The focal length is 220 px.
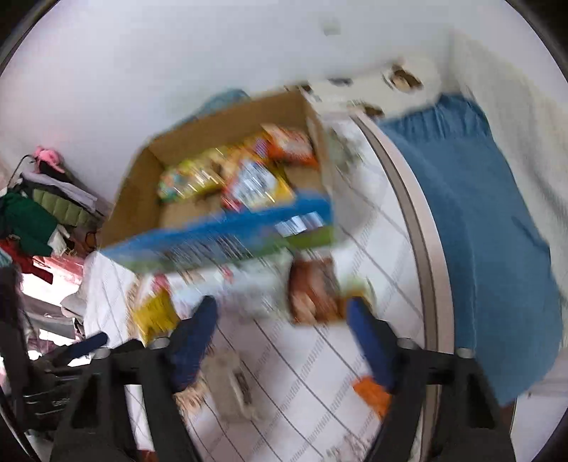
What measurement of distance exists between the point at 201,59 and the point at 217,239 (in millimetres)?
1088

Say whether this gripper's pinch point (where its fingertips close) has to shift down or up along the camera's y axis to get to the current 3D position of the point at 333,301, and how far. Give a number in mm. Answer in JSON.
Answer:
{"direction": "down", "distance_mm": 39}

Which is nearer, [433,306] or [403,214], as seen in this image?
[433,306]

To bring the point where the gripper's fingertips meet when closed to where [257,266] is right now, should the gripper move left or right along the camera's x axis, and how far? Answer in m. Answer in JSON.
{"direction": "left", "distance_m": 0.035}

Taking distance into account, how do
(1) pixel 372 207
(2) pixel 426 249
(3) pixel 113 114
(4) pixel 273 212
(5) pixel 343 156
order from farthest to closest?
1. (3) pixel 113 114
2. (5) pixel 343 156
3. (1) pixel 372 207
4. (2) pixel 426 249
5. (4) pixel 273 212

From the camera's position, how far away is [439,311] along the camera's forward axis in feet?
0.702

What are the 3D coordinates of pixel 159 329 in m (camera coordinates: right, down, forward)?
(-0.193, 0.140, 0.287)

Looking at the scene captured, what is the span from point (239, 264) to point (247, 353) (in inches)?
4.95

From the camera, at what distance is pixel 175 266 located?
30.7 cm

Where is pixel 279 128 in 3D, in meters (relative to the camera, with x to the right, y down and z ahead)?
(-0.005, -0.191, 0.341)

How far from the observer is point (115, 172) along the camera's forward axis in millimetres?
1310

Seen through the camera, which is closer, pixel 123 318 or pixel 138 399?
pixel 138 399

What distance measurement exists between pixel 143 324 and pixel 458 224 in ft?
1.648

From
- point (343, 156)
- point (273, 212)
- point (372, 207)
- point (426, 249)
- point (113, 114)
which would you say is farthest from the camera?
point (113, 114)

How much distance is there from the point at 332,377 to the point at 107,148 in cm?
177.7

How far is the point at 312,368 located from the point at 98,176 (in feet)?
6.604

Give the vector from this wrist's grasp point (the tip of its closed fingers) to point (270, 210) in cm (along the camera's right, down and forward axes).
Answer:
(-1.1, -6.3, 6.5)

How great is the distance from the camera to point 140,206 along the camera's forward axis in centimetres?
34.3

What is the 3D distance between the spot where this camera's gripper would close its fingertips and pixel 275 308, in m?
0.156

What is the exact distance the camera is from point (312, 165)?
0.337 metres

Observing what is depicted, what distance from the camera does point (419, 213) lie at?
259 mm

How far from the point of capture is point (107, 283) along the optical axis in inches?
14.69

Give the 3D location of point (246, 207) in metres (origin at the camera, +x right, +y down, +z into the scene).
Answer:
(-0.052, -0.048, 0.316)

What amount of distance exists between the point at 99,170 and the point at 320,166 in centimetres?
184.7

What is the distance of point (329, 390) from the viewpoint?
224 millimetres

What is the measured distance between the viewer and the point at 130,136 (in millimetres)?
1078
